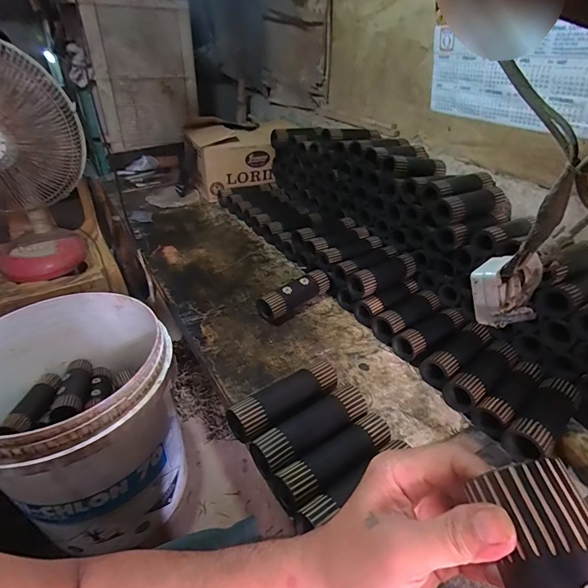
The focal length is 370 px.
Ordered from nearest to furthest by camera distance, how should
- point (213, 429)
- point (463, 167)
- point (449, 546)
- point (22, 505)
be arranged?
point (449, 546), point (22, 505), point (463, 167), point (213, 429)

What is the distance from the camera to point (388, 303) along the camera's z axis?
31.44 inches

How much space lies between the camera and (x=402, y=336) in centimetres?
70.8

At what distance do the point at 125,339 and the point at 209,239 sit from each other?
13.72 inches

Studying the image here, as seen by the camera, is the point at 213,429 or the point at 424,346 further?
the point at 213,429

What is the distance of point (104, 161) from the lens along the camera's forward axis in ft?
4.61

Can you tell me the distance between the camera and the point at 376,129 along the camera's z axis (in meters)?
1.12

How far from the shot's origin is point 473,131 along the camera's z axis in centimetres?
88.2

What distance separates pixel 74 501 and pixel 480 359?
79.9cm

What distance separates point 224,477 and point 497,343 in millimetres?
793

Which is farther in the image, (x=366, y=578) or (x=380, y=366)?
(x=380, y=366)

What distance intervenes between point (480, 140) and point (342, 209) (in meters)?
0.36

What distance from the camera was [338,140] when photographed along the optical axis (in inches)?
39.80

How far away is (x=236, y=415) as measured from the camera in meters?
0.52

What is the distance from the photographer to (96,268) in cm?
112.0

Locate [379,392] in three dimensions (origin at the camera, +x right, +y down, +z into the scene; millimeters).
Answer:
(148, 171, 640)

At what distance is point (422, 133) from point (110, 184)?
3.580 ft

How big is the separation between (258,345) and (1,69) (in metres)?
0.74

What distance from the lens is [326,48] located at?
1.25 m

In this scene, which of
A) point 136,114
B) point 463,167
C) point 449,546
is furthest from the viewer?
point 136,114

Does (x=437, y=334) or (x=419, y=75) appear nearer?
(x=437, y=334)

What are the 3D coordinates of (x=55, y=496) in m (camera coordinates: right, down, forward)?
(-0.427, 0.363, 0.660)

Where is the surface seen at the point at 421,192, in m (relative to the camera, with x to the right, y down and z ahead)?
(0.279, -0.221, 0.806)
